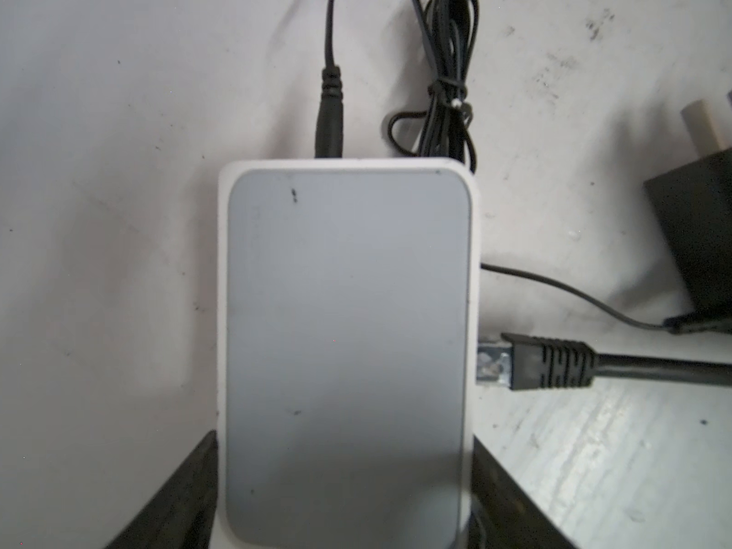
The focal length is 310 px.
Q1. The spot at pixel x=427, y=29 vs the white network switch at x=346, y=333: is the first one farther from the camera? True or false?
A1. True

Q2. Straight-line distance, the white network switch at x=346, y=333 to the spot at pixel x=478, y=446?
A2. 0.047 metres

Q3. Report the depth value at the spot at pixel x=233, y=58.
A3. 0.116 metres

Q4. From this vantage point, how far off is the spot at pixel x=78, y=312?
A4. 0.113 metres

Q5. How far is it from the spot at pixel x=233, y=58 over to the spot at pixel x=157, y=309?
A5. 0.097 metres

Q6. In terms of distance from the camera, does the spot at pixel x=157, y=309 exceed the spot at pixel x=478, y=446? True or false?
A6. True

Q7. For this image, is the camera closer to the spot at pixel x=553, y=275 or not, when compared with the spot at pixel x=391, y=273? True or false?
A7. False

